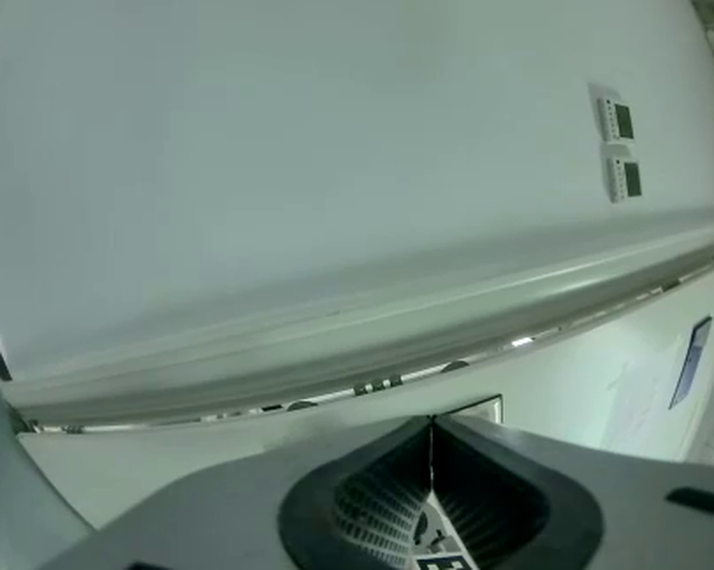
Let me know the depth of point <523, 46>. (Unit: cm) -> 29.6 centimeters
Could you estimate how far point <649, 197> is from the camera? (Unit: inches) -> 13.1 inches
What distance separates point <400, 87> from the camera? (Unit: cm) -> 32.5 centimeters
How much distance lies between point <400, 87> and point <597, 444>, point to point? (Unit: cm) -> 84.8 centimeters
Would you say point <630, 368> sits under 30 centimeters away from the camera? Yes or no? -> No
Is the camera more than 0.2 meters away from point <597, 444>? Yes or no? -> Yes
